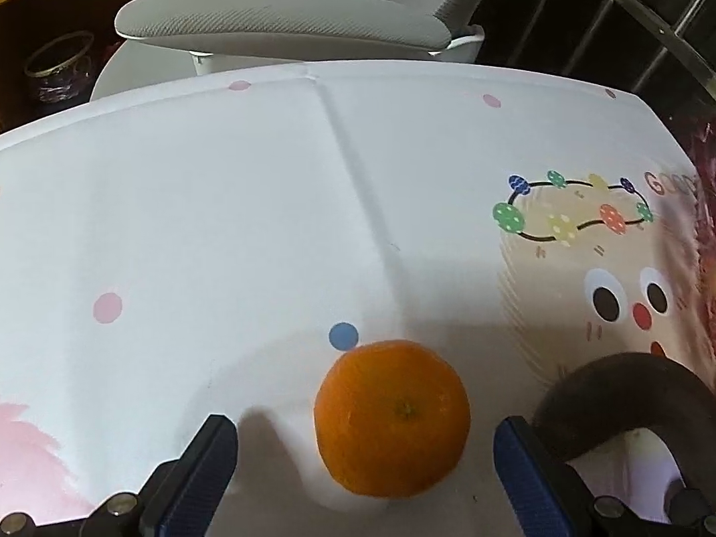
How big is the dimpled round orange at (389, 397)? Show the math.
Real size ≈ 4.3 cm
Edge pixels: (382, 342), (402, 497)
Size in pixels = √((402 - 382)² + (497 - 342)²) = 156 px
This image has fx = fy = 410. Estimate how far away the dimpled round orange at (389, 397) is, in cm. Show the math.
Depth = focal length · real size / size in pixels = 410 · 4.3 / 156 = 11.3 cm
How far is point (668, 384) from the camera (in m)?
0.13
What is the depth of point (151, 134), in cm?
16.7
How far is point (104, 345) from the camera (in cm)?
12.8
